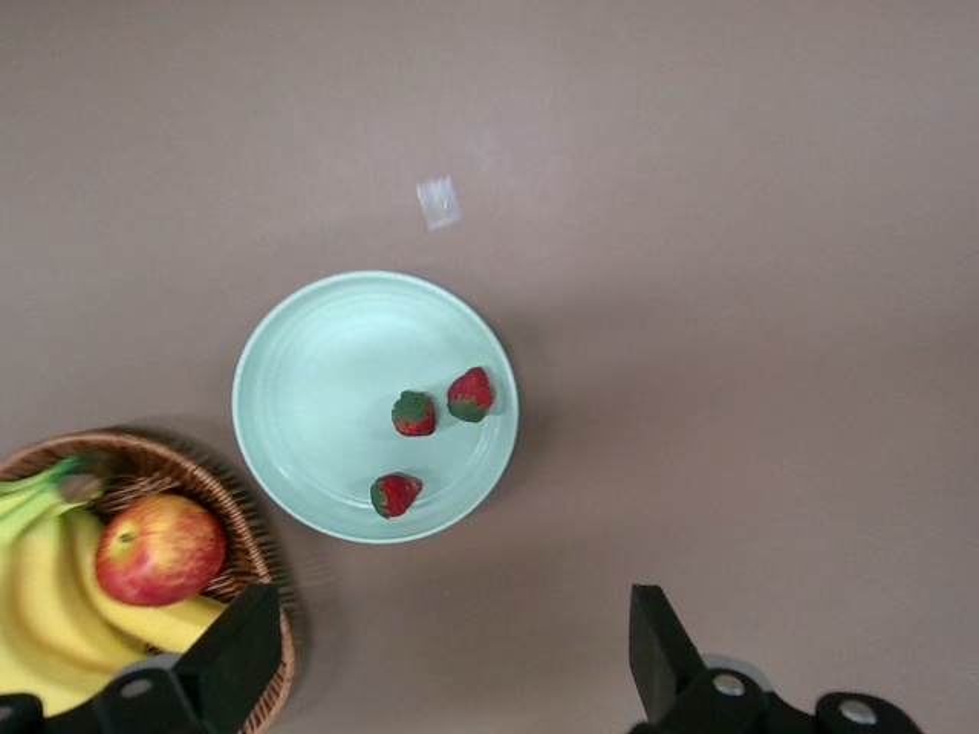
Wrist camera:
Input: How wide is the small pale tag, so I know how far to open the claw?
Output: roughly 2.6 centimetres
Input: Along the viewing direction, how far away is the brown wicker basket?
Output: 40.6 centimetres or so.
Input: Depth to the small pale tag, please.
Output: Depth: 40.9 centimetres.
Input: Based on this photo, what's the distance between the small pale tag at x=441, y=202 and the red apple at x=158, y=551?
Output: Best guess: 29.5 centimetres.
